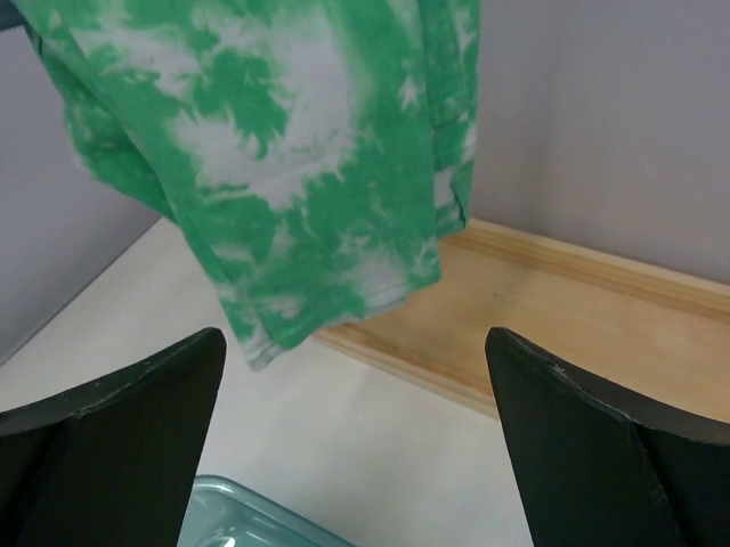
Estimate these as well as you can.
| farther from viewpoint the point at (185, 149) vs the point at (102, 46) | The point at (185, 149). |
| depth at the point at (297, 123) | 25.0 cm. |
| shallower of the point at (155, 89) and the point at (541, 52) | The point at (155, 89). |
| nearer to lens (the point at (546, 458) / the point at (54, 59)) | The point at (546, 458). |
